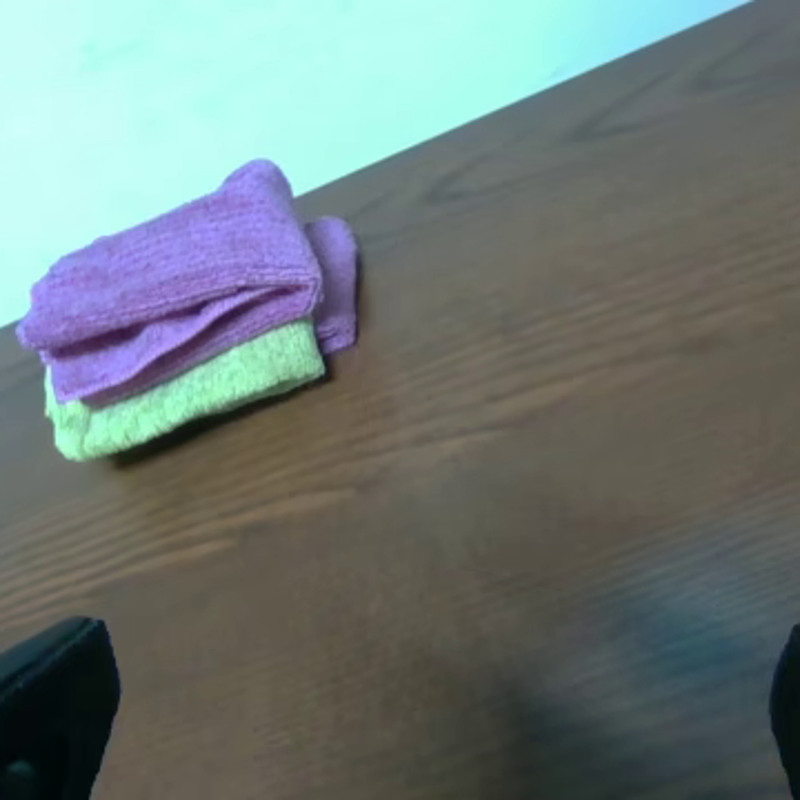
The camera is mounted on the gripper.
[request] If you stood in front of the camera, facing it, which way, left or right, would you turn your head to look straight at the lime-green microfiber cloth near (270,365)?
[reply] right
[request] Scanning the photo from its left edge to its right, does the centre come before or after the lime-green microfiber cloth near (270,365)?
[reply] after
